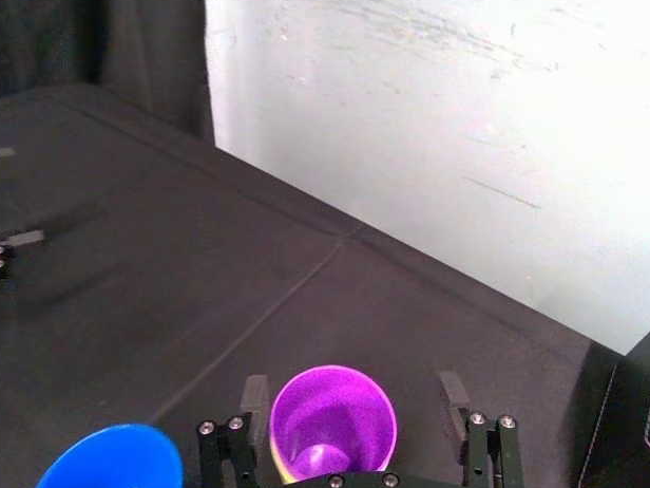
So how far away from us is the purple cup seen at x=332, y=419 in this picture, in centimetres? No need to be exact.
26 centimetres
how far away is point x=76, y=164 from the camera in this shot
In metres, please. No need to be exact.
0.53 metres
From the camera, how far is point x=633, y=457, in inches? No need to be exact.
9 inches
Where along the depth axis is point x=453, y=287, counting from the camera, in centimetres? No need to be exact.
41 centimetres
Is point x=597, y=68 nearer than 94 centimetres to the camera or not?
Yes
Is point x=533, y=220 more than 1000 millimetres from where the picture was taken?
No
